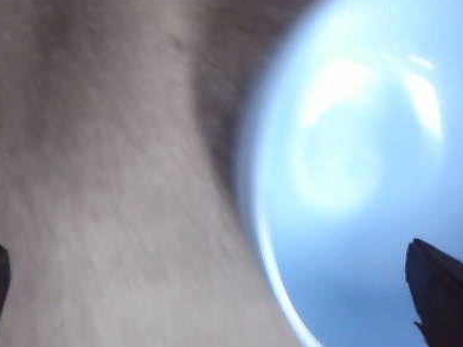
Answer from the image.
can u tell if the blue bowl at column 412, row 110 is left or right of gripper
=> Right.
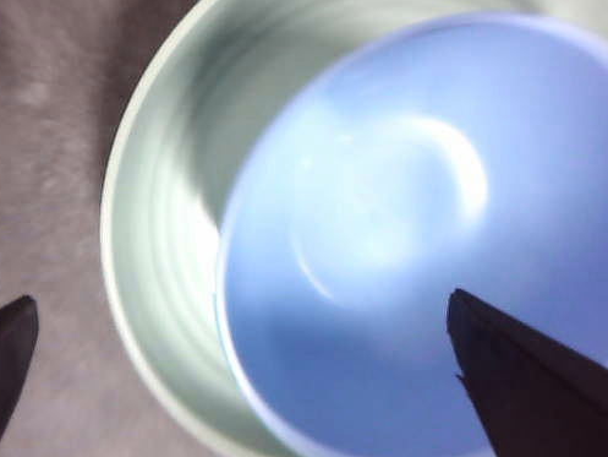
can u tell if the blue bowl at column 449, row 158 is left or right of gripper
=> Right.
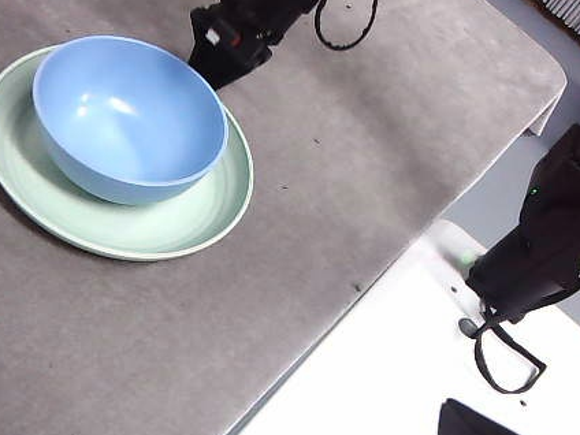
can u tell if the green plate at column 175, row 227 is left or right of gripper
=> Left.
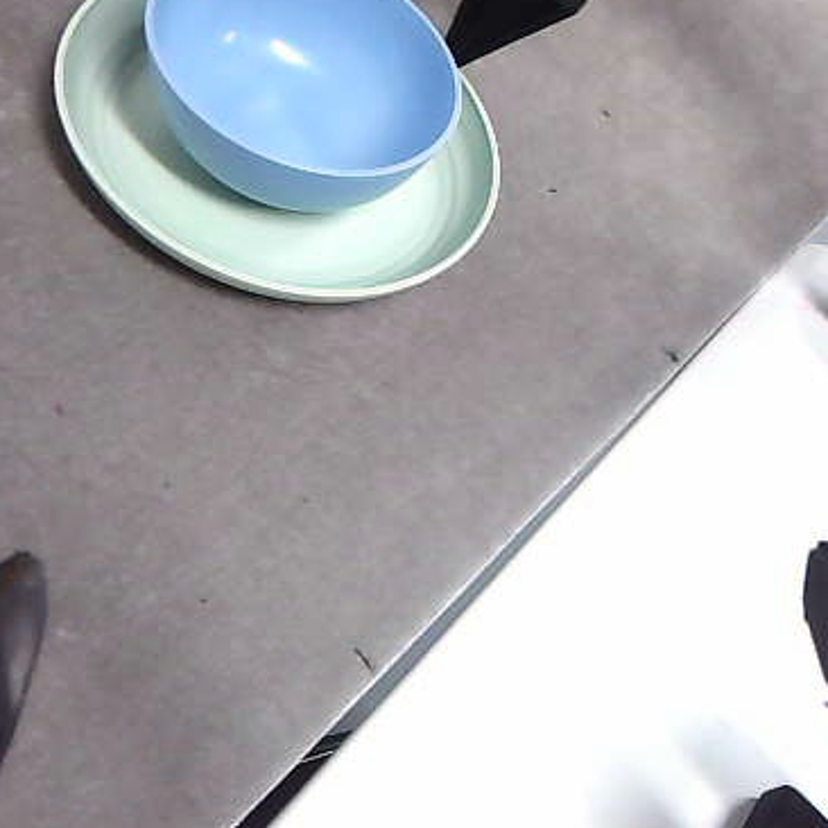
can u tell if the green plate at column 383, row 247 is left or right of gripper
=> Left.
